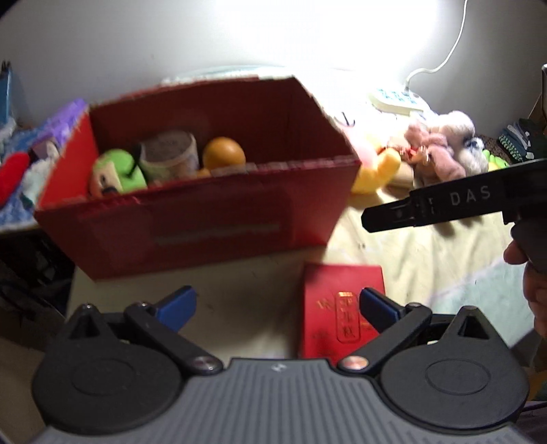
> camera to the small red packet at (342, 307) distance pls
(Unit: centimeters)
21.8cm
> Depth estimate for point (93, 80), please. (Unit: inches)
20.7in
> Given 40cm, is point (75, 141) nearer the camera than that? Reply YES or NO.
YES
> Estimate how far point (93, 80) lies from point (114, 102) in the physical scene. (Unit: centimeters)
53.4cm
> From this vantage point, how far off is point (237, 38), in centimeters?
56.0cm
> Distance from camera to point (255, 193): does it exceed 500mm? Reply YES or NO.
NO
